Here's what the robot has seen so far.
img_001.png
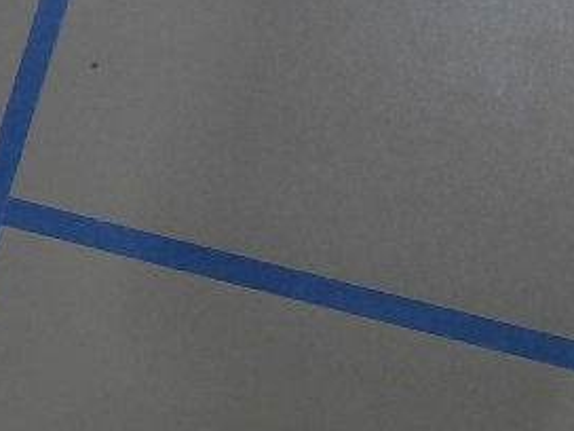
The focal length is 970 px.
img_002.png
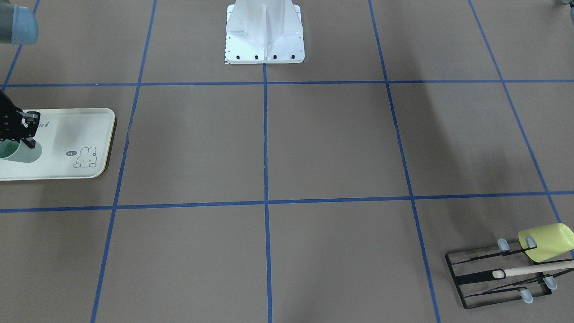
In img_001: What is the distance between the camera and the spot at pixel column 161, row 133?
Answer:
33.5 cm
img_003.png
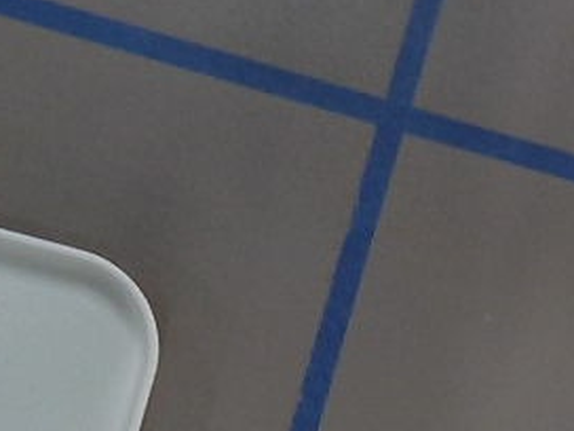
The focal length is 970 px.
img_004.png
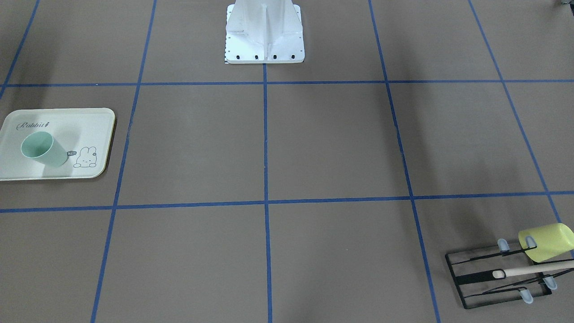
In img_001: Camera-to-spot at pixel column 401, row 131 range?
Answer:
33.3 cm
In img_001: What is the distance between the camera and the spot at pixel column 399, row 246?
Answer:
32.6 cm
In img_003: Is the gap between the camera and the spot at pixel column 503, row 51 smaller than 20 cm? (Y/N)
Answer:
N
